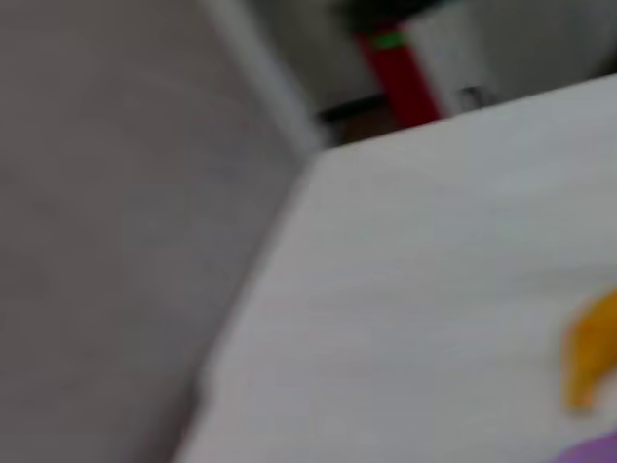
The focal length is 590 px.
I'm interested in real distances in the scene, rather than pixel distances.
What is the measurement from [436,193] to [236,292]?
0.820ft

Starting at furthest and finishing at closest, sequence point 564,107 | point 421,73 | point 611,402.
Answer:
point 421,73
point 564,107
point 611,402

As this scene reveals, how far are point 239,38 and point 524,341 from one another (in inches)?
20.32

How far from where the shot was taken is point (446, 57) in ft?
6.517

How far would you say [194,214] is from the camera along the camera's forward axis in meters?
0.654

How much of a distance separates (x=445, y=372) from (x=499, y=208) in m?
0.192

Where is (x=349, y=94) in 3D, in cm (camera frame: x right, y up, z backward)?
(19.7, 66.4, -287.3)

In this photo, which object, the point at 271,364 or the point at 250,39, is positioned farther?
the point at 250,39

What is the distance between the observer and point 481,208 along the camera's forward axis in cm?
58.6

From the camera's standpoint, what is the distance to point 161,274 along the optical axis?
1.979ft

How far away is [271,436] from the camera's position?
0.488 metres

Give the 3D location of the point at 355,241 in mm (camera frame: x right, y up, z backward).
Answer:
(51, -11, -642)

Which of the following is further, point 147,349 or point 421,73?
point 421,73

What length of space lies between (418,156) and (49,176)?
1.341ft

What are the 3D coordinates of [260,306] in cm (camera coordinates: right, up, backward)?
(-5.1, -8.0, -63.0)

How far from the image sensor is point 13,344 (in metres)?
0.471

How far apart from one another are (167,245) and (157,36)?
0.230 m

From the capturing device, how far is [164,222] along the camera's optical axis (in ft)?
2.027

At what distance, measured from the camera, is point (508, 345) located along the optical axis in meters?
0.448

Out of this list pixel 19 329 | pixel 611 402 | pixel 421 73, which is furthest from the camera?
pixel 421 73

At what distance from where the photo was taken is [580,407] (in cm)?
38.6

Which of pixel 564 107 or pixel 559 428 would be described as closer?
pixel 559 428

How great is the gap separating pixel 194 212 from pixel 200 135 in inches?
3.73
